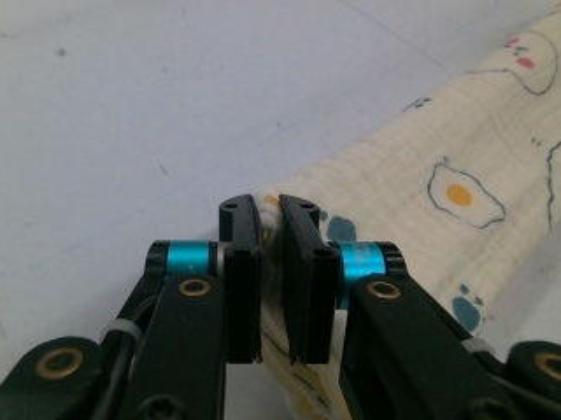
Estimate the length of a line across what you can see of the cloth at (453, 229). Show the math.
Real size: about 7.6 cm
Endpoints: (388, 125), (495, 295)
Size in the image = sqrt((495 - 388)^2 + (295 - 125)^2) = 201 px
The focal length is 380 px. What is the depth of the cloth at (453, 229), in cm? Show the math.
Depth = focal length * real size / size in the image = 380 * 7.6 / 201 = 14.4 cm
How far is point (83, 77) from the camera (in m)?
0.202
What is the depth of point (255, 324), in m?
0.082
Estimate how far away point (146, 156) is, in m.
0.176
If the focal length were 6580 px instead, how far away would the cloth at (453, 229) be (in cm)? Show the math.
Depth = focal length * real size / size in the image = 6580 * 7.6 / 201 = 248.8 cm
